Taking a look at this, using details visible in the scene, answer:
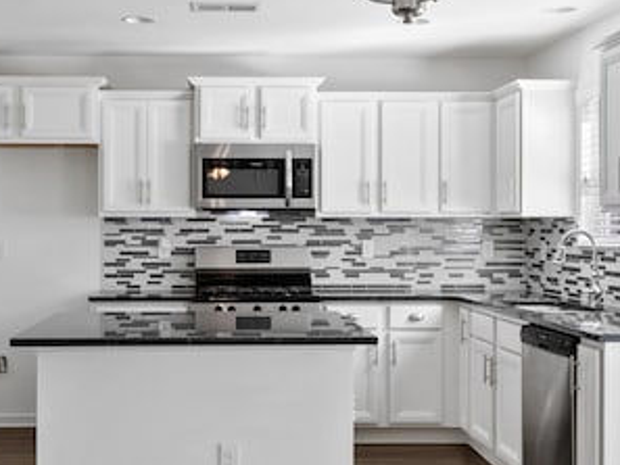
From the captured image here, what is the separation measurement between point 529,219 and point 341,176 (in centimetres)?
137

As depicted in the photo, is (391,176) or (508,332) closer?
(508,332)

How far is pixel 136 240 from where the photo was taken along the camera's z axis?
5.96m

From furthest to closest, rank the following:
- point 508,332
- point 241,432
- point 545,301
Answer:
1. point 545,301
2. point 508,332
3. point 241,432

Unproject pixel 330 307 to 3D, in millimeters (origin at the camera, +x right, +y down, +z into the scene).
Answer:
(126, 472, 5565)

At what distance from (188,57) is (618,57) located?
9.57 ft

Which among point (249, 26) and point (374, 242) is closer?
point (249, 26)

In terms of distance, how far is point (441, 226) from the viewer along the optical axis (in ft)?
20.3

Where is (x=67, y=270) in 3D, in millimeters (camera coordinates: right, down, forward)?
(-1643, 255, 5858)

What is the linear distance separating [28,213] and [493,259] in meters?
3.21

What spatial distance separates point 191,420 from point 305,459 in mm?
495

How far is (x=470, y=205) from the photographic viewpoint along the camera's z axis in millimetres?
5848

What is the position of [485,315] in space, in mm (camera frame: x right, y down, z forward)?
(988, 475, 5105)

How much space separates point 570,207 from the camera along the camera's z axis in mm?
5361

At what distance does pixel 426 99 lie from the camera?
5.82 meters

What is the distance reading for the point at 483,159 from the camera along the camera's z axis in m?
5.85

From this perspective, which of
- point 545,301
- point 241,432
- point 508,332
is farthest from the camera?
point 545,301

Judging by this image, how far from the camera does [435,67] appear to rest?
620 centimetres

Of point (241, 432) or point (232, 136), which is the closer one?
point (241, 432)

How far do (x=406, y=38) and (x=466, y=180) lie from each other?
1.02 meters

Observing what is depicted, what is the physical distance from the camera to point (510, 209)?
18.0 feet

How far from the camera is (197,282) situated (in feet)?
19.5

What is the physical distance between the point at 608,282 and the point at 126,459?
2.89 meters
